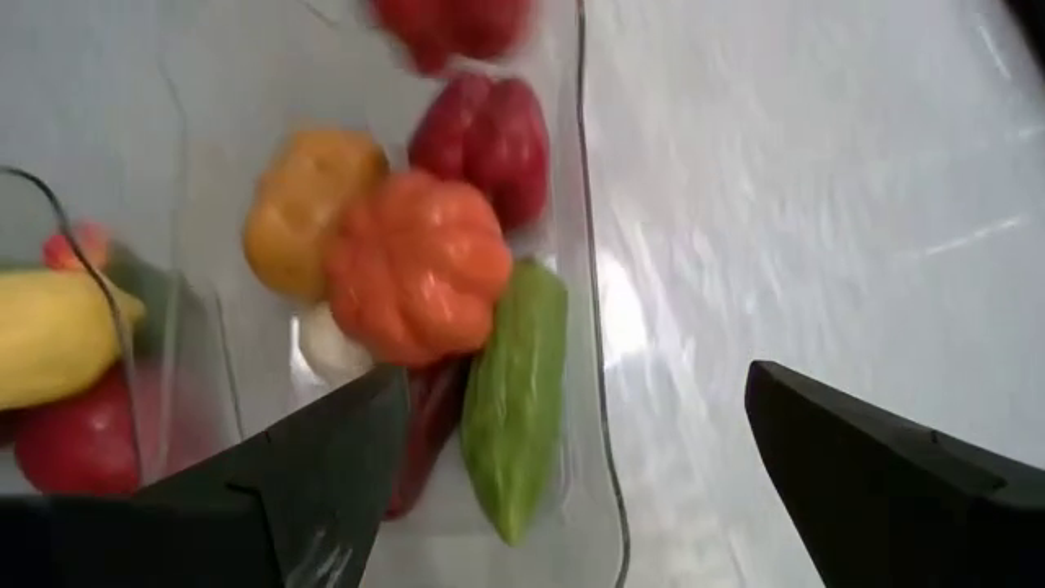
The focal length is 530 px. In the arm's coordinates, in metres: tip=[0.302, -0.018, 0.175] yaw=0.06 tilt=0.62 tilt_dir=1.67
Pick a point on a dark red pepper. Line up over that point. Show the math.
Dark red pepper: at (484, 142)
Where the gripper would land: (557, 417)
Offset right in the picture ≈ -0.034 m
Offset up in the picture ≈ 0.124 m
Picture right, in the arm's axes = (cos(yaw), sin(yaw)) = (cos(0.06), sin(0.06)) = (0.998, 0.060)
Picture up, in the arm's axes = (-sin(yaw), cos(yaw)) = (-0.060, 0.998)
Move = offset right * picture right + offset up * picture up = -0.034 * (0.998, 0.060) + 0.124 * (-0.060, 0.998) = (-0.041, 0.122) m
New position = tip + move = (0.302, -0.018) + (-0.041, 0.122) = (0.261, 0.104) m
Distance to move = sqrt((-0.041)^2 + 0.122^2) = 0.129 m
Lined up to begin with (within 0.02 m)? 0.129 >= 0.02, so no
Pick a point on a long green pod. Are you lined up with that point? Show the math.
Long green pod: at (515, 394)
Where the gripper would land: (557, 417)
Offset right in the picture ≈ -0.019 m
Offset up in the picture ≈ 0.010 m
Picture right, in the arm's axes = (cos(yaw), sin(yaw)) = (cos(0.06), sin(0.06)) = (0.998, 0.060)
Picture up, in the arm's axes = (-sin(yaw), cos(yaw)) = (-0.060, 0.998)
Move = offset right * picture right + offset up * picture up = -0.019 * (0.998, 0.060) + 0.010 * (-0.060, 0.998) = (-0.020, 0.009) m
New position = tip + move = (0.302, -0.018) + (-0.020, 0.009) = (0.282, -0.009) m
Distance to move = sqrt((-0.020)^2 + 0.009^2) = 0.022 m
Lined up (within 0.02 m)? 0.022 >= 0.02, so no
